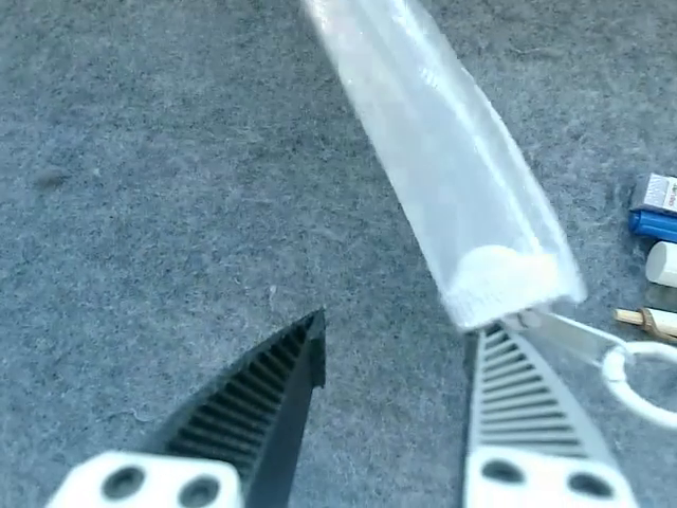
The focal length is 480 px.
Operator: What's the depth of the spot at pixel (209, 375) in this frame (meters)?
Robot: Looks like 0.242 m.
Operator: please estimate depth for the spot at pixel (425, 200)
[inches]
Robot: 5.5 in, roughly.
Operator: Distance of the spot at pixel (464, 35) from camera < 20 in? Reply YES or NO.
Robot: YES
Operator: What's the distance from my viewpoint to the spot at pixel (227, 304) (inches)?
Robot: Looks like 9.8 in.
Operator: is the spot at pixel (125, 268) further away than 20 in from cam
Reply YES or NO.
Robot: NO
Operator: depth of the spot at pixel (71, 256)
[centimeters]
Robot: Looks like 26.3 cm.
